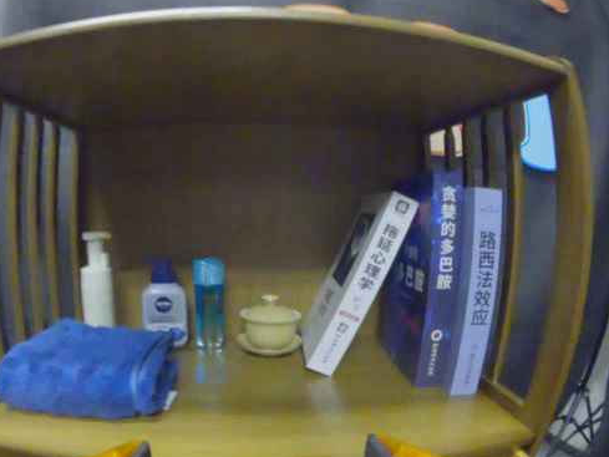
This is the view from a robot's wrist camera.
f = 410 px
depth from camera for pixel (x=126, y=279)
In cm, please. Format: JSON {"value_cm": 56.5}
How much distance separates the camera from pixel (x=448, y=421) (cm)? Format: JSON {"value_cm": 32.7}
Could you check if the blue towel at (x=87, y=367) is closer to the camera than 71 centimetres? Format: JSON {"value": true}
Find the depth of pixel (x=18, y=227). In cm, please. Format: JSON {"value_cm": 36.3}
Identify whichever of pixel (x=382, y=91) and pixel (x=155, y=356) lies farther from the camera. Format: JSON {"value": "pixel (x=382, y=91)"}
